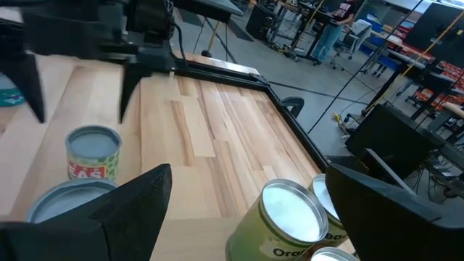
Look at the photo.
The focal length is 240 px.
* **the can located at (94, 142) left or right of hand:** Left.
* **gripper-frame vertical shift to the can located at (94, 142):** Down by 66 mm.
